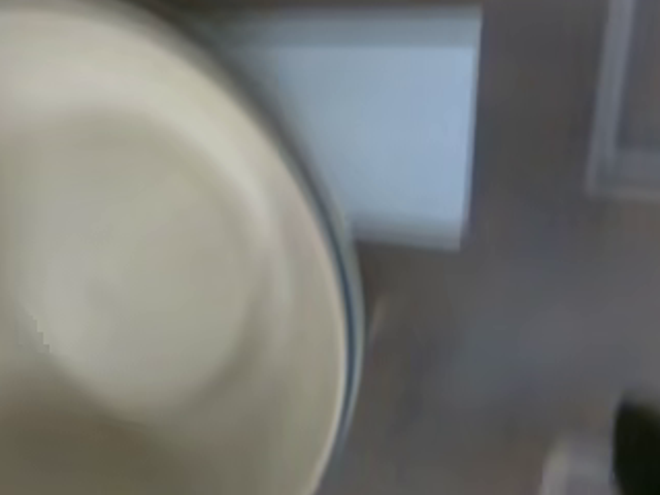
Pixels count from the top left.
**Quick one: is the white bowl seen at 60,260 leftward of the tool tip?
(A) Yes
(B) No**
A

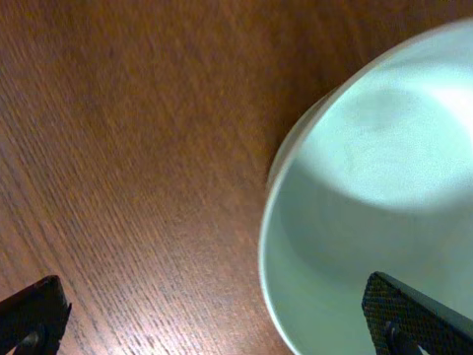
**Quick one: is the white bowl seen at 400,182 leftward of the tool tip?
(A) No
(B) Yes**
A

